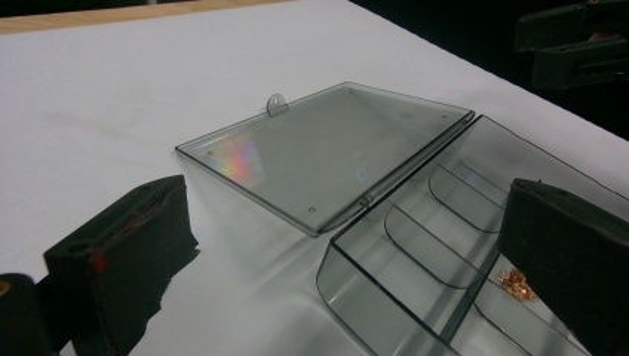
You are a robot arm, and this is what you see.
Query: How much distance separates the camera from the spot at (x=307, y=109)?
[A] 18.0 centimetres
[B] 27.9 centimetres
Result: B
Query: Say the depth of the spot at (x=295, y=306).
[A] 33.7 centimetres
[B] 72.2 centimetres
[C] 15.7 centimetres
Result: C
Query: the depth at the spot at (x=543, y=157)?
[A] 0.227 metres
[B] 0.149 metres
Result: A
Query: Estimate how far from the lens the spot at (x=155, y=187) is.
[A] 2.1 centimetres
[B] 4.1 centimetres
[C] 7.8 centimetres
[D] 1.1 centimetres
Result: C
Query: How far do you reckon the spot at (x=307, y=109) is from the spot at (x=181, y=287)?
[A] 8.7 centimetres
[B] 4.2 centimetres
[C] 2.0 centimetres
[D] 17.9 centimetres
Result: D
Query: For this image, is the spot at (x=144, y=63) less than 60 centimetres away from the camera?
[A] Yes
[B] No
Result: A
